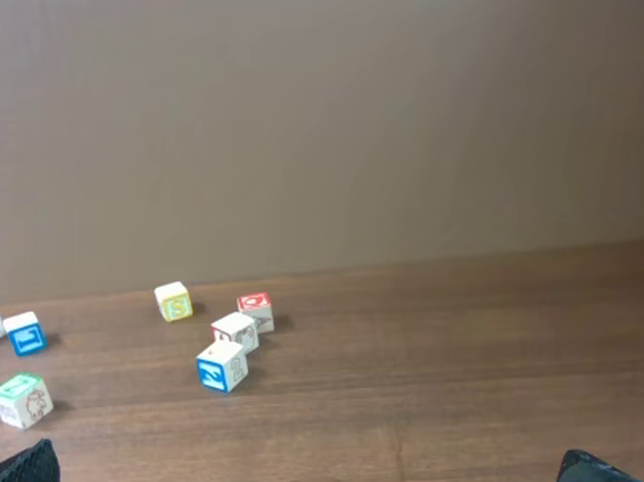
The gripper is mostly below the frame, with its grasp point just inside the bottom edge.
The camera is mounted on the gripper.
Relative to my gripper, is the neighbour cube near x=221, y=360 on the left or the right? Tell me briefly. Hmm, left.
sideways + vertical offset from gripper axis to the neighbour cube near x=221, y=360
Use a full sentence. Move the gripper 7.2 cm to the left and 16.4 cm down.
